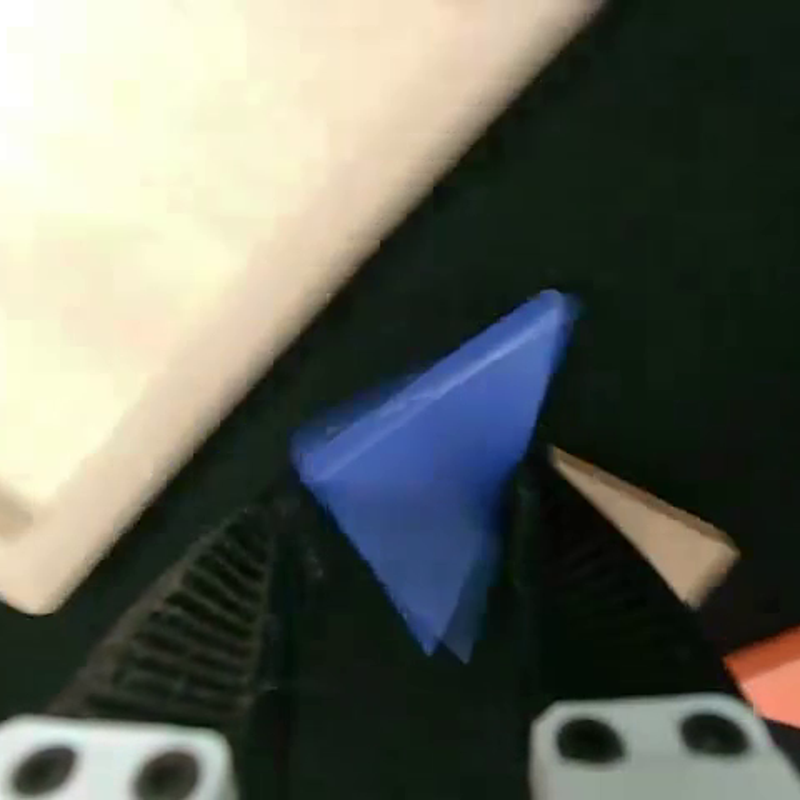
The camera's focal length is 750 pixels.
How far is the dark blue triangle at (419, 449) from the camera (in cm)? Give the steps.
Actual size ≈ 3.0 cm
Endpoints: (321, 420), (509, 477)
Size in pixels = √((509 − 321)² + (477 − 420)²) = 196 px
Depth = focal length × actual size / size in pixels = 750 × 3.0 / 196 = 11.5 cm
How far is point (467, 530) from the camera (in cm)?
11.8
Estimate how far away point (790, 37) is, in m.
0.099
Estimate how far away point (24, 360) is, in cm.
11.0
